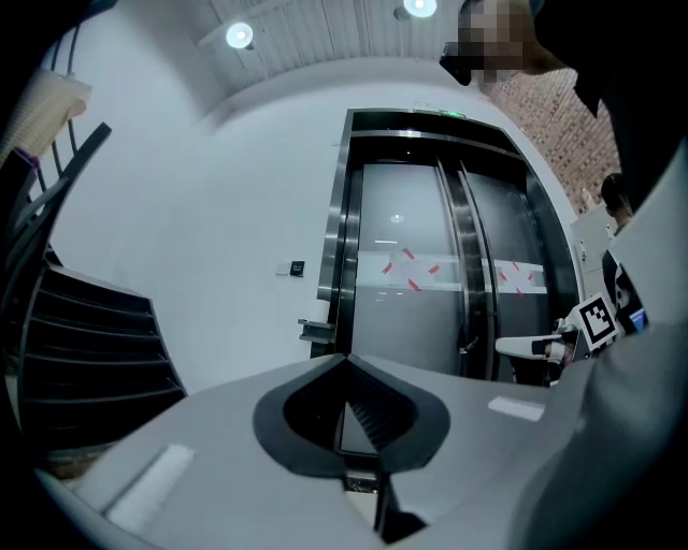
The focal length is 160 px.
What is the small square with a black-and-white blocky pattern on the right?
A printed fiducial marker
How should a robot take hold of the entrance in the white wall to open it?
Grip one of the long vertical metal handles and move it gently, without forcing it.
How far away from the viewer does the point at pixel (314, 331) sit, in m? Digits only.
0.760
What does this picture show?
A fisheye view of an indoor space with metal-framed double doors in a white wall, a dark slatted rack on the left, and a person with a blurred face at the upper right.
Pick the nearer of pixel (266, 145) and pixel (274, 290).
pixel (274, 290)
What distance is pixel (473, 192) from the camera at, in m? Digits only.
1.014
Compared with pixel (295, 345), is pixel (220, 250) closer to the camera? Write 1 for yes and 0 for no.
0
